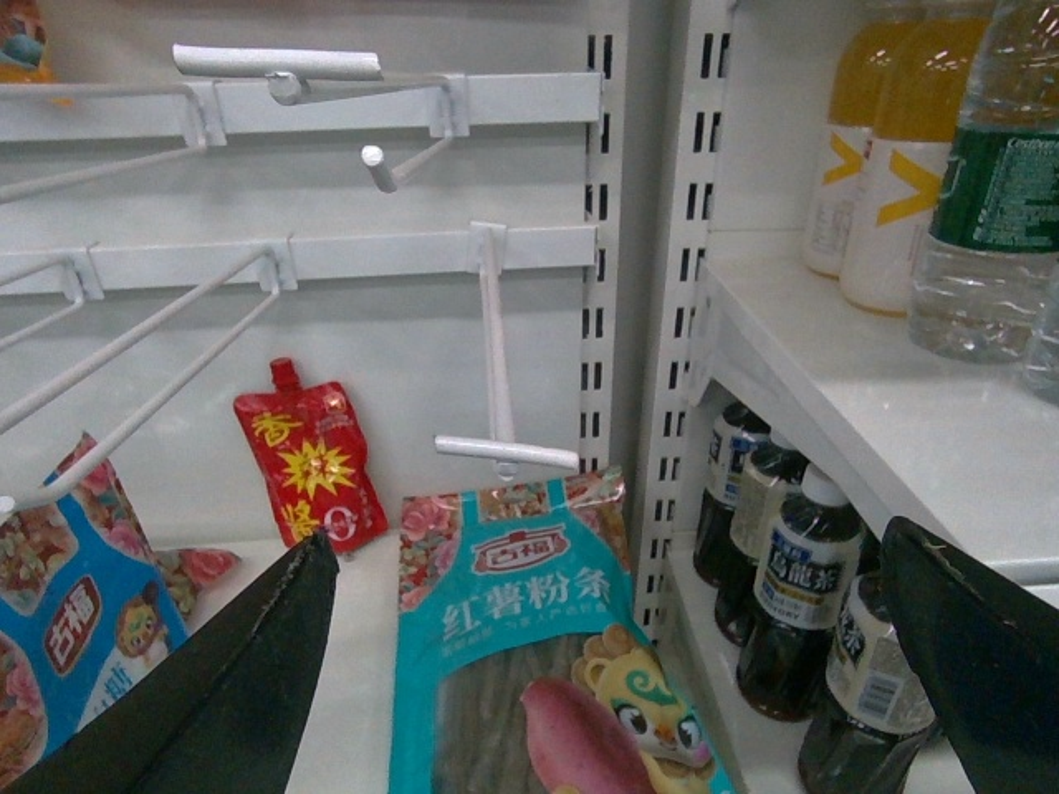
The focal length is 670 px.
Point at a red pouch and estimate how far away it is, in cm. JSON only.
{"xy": [306, 463], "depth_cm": 55.0}
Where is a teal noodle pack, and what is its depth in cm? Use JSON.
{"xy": [530, 662], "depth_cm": 42.6}
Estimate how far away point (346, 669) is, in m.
0.477
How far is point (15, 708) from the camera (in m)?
0.271
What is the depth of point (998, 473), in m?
0.273
